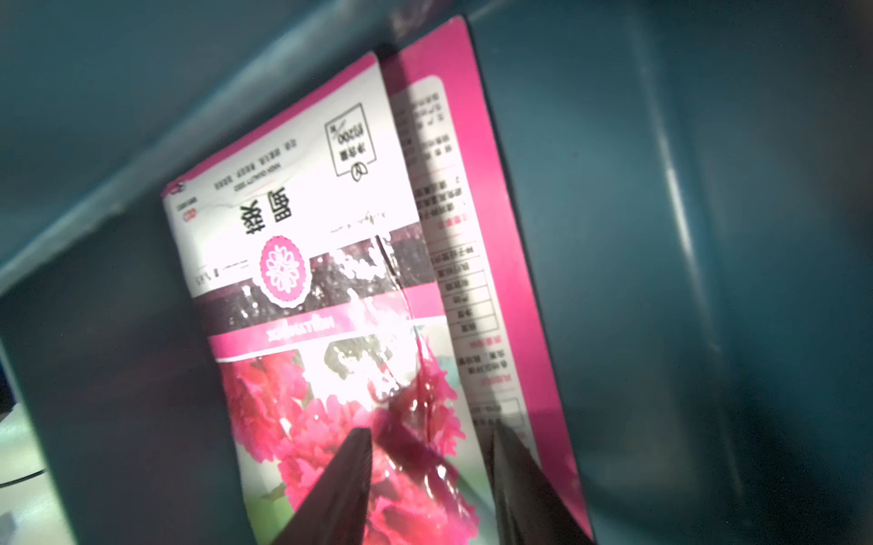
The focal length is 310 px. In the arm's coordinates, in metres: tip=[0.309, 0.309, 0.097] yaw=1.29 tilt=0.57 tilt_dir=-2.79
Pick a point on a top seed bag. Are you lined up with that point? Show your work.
Top seed bag: at (302, 264)
Spot straight below the gripper: (430, 442)
Gap right in the image ≈ -0.043 m
Gap up in the image ≈ 0.052 m
Image right, in the arm's axes = (cos(yaw), sin(yaw)) = (cos(1.29), sin(1.29)) = (0.277, 0.961)
Image up, in the arm's axes = (-sin(yaw), cos(yaw)) = (-0.961, 0.277)
Move = gap right × image right + gap up × image up = -0.043 × (0.277, 0.961) + 0.052 × (-0.961, 0.277) = (-0.062, -0.027) m
New position = tip + move = (0.309, 0.309) + (-0.062, -0.027) = (0.247, 0.282) m
Distance to move = √((-0.062)² + (-0.027)²) = 0.068 m
Lined up (within 0.02 m)? 0.068 ≥ 0.02, so no
